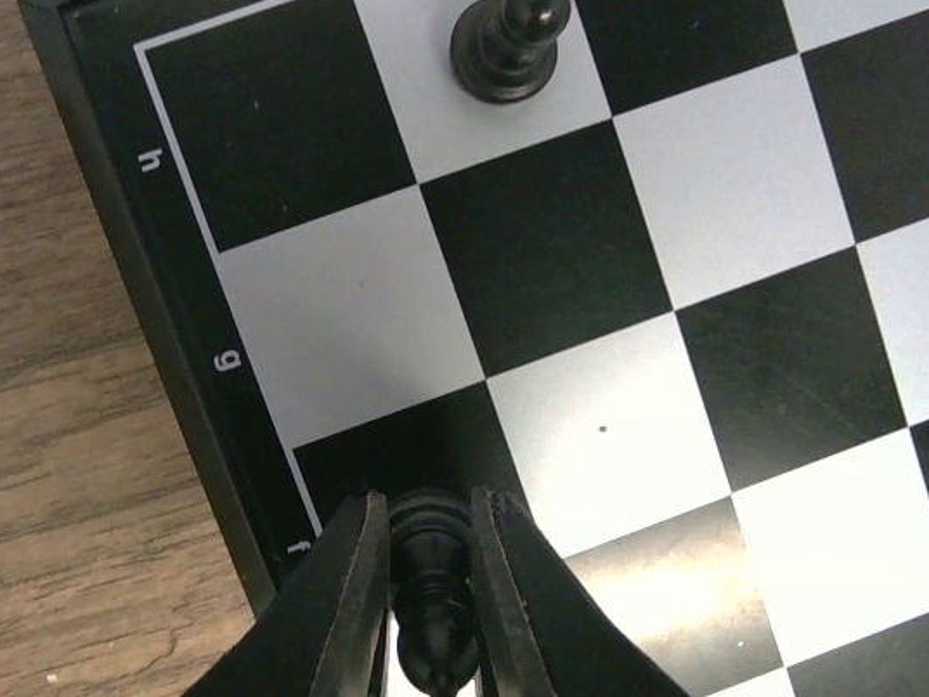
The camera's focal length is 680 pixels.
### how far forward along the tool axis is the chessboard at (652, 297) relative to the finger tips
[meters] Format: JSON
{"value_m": 0.023}

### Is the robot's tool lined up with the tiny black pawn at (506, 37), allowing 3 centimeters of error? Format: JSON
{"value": false}

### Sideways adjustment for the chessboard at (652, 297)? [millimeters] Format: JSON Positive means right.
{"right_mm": 35}

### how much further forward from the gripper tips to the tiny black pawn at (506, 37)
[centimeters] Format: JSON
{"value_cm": 1.9}

